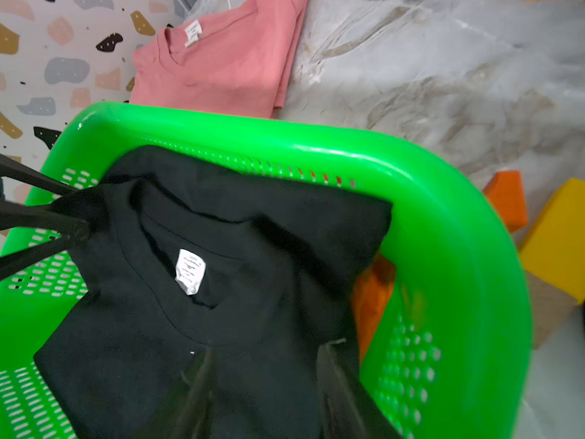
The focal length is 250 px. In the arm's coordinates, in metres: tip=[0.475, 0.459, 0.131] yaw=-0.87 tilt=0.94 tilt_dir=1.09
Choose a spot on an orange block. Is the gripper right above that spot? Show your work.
Orange block: pixel (508, 198)
Where the gripper would land: (333, 342)
Error right in the image: about 0.111 m
Error up in the image: about 0.073 m
Image right, in the arm's axes = (cos(yaw), sin(yaw)) = (cos(-0.87), sin(-0.87)) = (0.645, -0.764)
Image up, in the arm's axes = (-sin(yaw), cos(yaw)) = (0.764, 0.645)
Move = error right * image right + error up * image up = 0.111 * (0.645, -0.764) + 0.073 * (0.764, 0.645) = (0.127, -0.038) m
New position = tip + move = (0.475, 0.459) + (0.127, -0.038) = (0.602, 0.421) m
Length of the move = sqrt(0.127^2 + (-0.038)^2) = 0.133 m
Lined up (within 0.02 m)? 0.133 >= 0.02, so no
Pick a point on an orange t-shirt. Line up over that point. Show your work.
Orange t-shirt: pixel (374, 297)
Where the gripper would land: (333, 342)
Error right in the image: about 0.033 m
Error up in the image: about 0.027 m
Image right, in the arm's axes = (cos(yaw), sin(yaw)) = (cos(-0.87), sin(-0.87)) = (0.645, -0.764)
Image up, in the arm's axes = (-sin(yaw), cos(yaw)) = (0.764, 0.645)
Move = error right * image right + error up * image up = 0.033 * (0.645, -0.764) + 0.027 * (0.764, 0.645) = (0.042, -0.008) m
New position = tip + move = (0.475, 0.459) + (0.042, -0.008) = (0.517, 0.451) m
Length of the move = sqrt(0.042^2 + (-0.008)^2) = 0.043 m
Lined up before moving (within 0.02 m)? 0.043 >= 0.02, so no
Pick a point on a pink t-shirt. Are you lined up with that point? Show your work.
Pink t-shirt: pixel (222, 72)
Where the gripper would land: (333, 342)
Error right in the image: about -0.101 m
Error up in the image: about 0.275 m
Image right, in the arm's axes = (cos(yaw), sin(yaw)) = (cos(-0.87), sin(-0.87)) = (0.645, -0.764)
Image up, in the arm's axes = (-sin(yaw), cos(yaw)) = (0.764, 0.645)
Move = error right * image right + error up * image up = -0.101 * (0.645, -0.764) + 0.275 * (0.764, 0.645) = (0.145, 0.255) m
New position = tip + move = (0.475, 0.459) + (0.145, 0.255) = (0.620, 0.714) m
Length of the move = sqrt(0.145^2 + 0.255^2) = 0.293 m
Lined up (within 0.02 m)? 0.293 >= 0.02, so no
